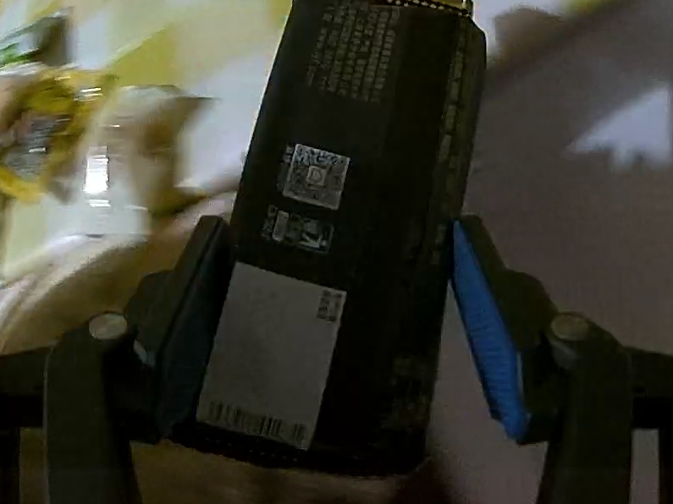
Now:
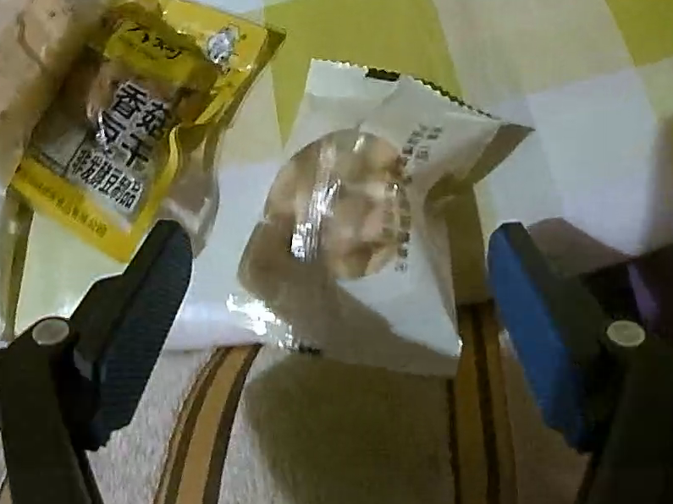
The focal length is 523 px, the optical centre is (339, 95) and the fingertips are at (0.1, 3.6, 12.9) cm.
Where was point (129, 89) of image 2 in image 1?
[37, 121]
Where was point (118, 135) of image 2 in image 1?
[34, 146]
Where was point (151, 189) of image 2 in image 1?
[47, 167]
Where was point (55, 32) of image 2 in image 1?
[4, 99]
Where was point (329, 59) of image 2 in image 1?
[130, 85]
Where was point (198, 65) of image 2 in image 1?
[72, 102]
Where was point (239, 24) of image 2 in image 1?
[94, 76]
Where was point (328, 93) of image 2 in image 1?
[120, 103]
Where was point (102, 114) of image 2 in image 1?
[27, 136]
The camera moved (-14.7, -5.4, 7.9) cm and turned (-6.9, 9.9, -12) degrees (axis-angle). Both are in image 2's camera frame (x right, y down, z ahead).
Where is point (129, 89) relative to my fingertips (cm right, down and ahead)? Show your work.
In image 1: (37, 121)
Lens distortion: too large to triangulate
Depth ≈ 15.1 cm
Right of the camera ≈ -6.4 cm
Down from the camera ≈ -0.2 cm
From the fingertips = (right, down, depth) - fingertips = (-6.4, -0.2, 15.1) - (0.1, 3.6, 12.9) = (-6.5, -3.8, 2.2) cm
Between the fingers? no
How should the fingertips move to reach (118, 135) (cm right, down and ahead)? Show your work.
In image 1: (34, 146)
Lens distortion: too large to triangulate
Depth ≈ 14.5 cm
Right of the camera ≈ -6.5 cm
Down from the camera ≈ 1.2 cm
From the fingertips = (right, down, depth) - fingertips = (-6.5, 1.2, 14.5) - (0.1, 3.6, 12.9) = (-6.6, -2.4, 1.6) cm
Between the fingers? no
